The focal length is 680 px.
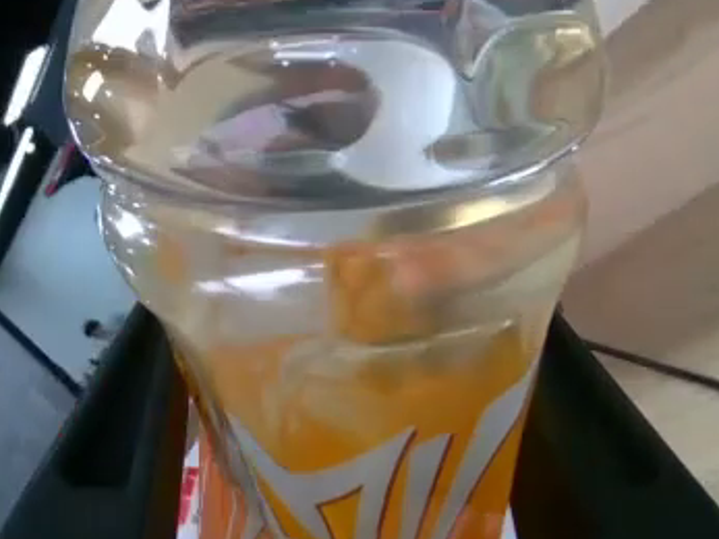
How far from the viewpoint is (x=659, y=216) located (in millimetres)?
515

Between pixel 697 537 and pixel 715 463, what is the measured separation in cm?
30.7

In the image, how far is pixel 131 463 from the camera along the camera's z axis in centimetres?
8.1

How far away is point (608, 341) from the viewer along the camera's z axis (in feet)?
1.56

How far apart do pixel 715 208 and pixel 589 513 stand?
1.489 ft

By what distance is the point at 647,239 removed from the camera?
1.695 feet

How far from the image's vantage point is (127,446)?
8.4cm

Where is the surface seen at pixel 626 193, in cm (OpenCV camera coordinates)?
(18.6, -5.2, 50.8)

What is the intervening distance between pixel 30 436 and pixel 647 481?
0.75 meters

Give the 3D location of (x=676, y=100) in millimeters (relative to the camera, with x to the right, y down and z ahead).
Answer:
(198, -106, 460)

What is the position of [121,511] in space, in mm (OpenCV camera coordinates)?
(-27, 28, 74)

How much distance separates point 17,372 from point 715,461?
0.63 m

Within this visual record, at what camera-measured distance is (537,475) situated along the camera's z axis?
0.09 meters

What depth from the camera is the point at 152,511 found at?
0.08 meters

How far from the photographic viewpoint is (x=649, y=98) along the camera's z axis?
0.46 metres

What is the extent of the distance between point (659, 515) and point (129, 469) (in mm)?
62

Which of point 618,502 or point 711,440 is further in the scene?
point 711,440

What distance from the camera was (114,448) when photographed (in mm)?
84
